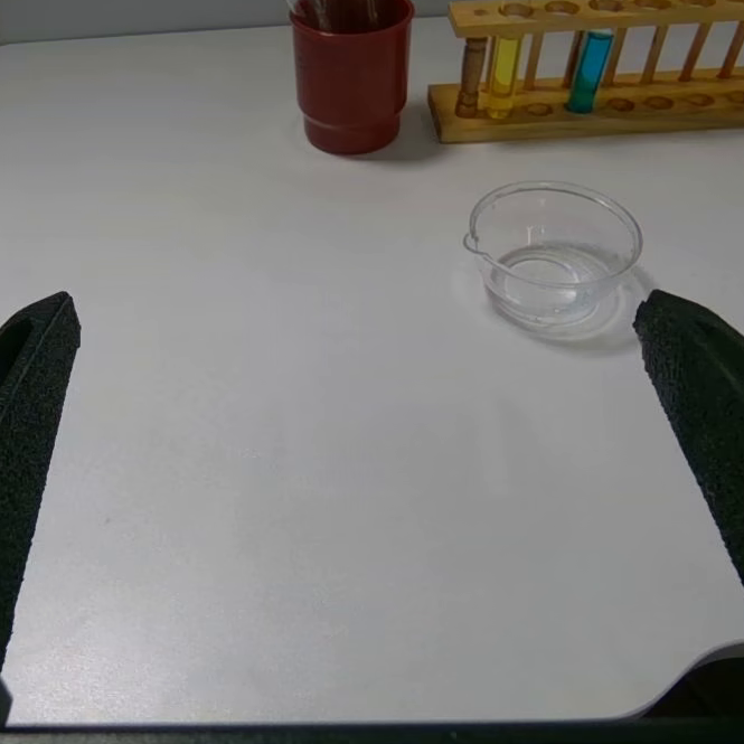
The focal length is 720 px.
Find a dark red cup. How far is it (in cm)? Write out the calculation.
Pixel: (345, 63)
Endpoints: (295, 70), (407, 70)
Size in the image = 407 - 295 = 112 px
True size: about 7.5 cm
Distance = focal length * true size / size in the image = 720 * 7.5 / 112 = 48.2 cm
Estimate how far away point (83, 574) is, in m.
0.301
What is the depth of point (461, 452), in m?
0.333
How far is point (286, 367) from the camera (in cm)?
37.4
